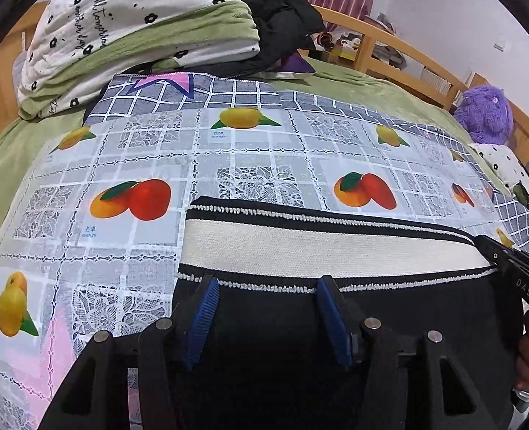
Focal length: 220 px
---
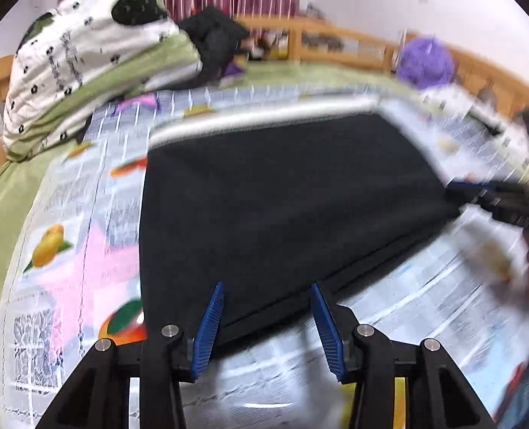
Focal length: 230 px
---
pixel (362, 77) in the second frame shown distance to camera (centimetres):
90
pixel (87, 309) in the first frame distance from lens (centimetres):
11
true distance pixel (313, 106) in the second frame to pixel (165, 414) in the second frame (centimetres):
34
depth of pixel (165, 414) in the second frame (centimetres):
4
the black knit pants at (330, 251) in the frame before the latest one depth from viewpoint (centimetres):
13
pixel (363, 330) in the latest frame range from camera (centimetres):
7
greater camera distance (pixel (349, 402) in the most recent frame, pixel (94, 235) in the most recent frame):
pixel (94, 235) in the most recent frame
